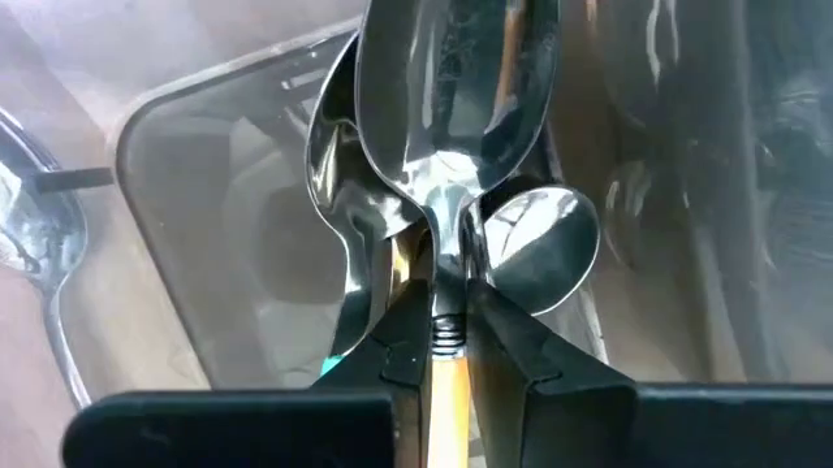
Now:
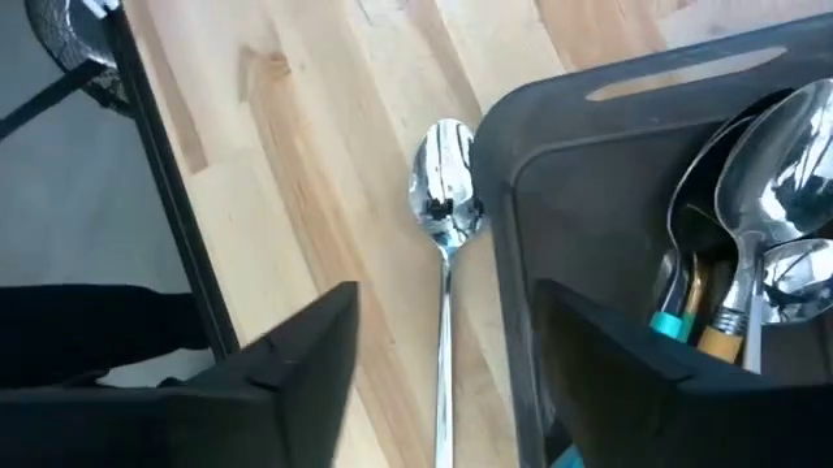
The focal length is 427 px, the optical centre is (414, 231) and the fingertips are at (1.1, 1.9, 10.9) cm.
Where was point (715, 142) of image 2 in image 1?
[339, 61]
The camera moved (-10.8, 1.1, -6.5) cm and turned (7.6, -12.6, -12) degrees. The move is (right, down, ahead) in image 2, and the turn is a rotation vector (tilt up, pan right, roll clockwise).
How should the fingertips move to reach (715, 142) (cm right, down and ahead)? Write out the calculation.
Same point in image 1: (339, 61)
Lens distortion: small
Without the rotation = (339, 61) rotated by (-7.6, 12.6, 12) degrees = (464, 123)
Shift in x = 464 − 715 = -251 px
Pixels from centre = 464 − 414 = 50 px
Depth = (focal length × move right − pixels from centre × move ahead) ÷ shift = (427 × (-10.8) − 50 × (-6.5)) ÷ (-251) = (-4611.6 − (-325)) ÷ (-251) = -4286.6 ÷ (-251) = 17.1 cm
Right of the camera ≈ 12.2 cm
Down from the camera ≈ -3.6 cm
From the fingertips = (right, down, depth) − fingertips = (12.2, -3.6, 17.1) − (1.1, 1.9, 10.9) = (11.1, -5.5, 6.2) cm
If I closed now, would that point be between the fingertips? no
